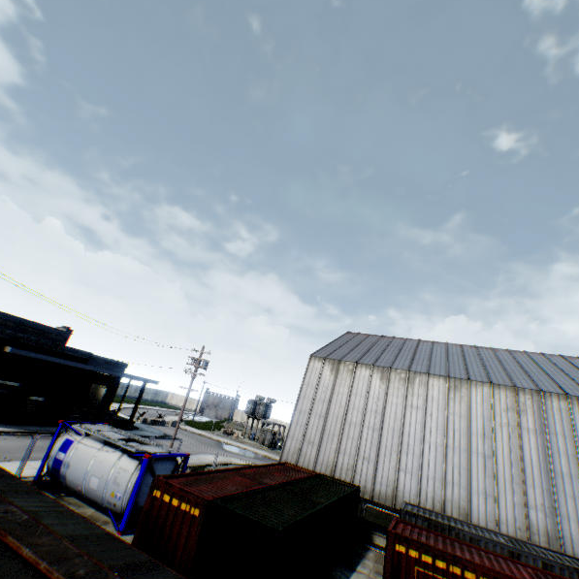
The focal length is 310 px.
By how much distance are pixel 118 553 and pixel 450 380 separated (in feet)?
80.2

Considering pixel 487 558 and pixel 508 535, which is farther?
pixel 508 535

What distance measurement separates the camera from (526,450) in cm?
1989

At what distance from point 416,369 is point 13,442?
101 ft

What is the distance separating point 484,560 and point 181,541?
10.8 metres

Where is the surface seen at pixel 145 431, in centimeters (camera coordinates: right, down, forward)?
(-1774, 1767, 3861)

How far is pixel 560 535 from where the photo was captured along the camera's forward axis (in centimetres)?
1709

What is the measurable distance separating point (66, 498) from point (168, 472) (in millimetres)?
5011

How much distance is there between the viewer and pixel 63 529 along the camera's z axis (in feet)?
17.2

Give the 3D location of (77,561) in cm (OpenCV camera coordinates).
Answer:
(-279, 359, 411)

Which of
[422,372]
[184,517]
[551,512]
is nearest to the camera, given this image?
[184,517]

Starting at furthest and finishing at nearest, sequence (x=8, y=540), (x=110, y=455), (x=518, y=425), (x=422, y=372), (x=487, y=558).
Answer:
(x=422, y=372) → (x=518, y=425) → (x=110, y=455) → (x=487, y=558) → (x=8, y=540)

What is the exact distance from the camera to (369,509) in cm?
2080

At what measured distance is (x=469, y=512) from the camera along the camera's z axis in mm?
18970

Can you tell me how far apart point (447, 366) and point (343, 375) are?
29.1 feet

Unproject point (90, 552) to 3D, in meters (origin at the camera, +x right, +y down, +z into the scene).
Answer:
(-3.03, 4.02, 4.76)

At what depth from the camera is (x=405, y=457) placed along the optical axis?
71.6ft

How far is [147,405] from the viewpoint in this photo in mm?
71682

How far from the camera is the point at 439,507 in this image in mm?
19574

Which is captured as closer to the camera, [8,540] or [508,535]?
[8,540]

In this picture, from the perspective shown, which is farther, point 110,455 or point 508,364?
point 508,364

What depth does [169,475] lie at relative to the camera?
12009 mm

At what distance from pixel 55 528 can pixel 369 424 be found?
22.3 metres
